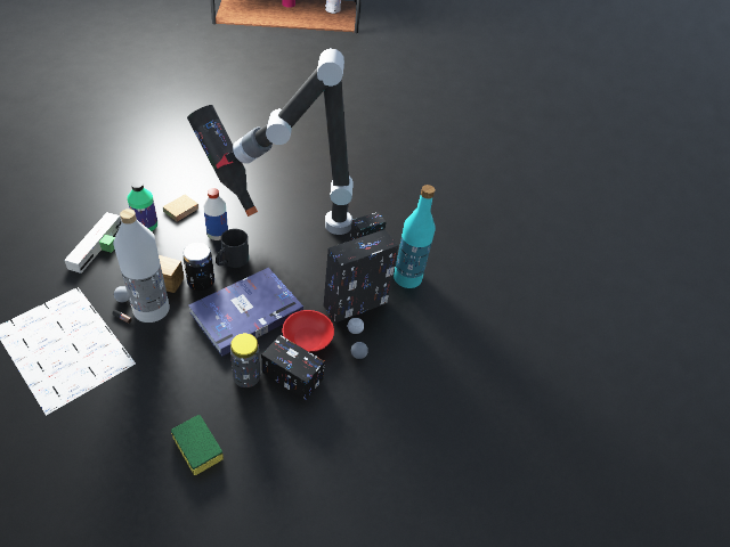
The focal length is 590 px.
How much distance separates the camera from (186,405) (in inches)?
49.58

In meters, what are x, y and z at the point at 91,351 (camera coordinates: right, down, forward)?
(-0.631, 0.181, 1.323)

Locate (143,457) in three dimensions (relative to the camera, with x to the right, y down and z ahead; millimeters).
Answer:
(-450, 374, 1168)

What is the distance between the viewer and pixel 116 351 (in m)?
1.331

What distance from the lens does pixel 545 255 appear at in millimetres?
1705

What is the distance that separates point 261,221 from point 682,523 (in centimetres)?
121.5

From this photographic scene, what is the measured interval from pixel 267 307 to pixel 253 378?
20.9 centimetres

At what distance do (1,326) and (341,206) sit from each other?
35.31 inches

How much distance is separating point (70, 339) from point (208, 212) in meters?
0.465

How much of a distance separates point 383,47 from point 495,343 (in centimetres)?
153.2

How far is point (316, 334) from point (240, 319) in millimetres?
187

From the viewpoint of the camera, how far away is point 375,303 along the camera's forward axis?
149.4cm

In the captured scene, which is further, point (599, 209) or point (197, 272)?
point (599, 209)

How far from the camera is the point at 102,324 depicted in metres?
1.378

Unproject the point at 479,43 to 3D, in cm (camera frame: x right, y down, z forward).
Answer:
(48.9, -98.7, 258.6)

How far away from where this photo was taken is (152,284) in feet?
4.312

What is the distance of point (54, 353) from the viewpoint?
130.8 centimetres

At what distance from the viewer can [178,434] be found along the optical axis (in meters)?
1.175

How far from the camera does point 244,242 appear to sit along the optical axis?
61.53 inches
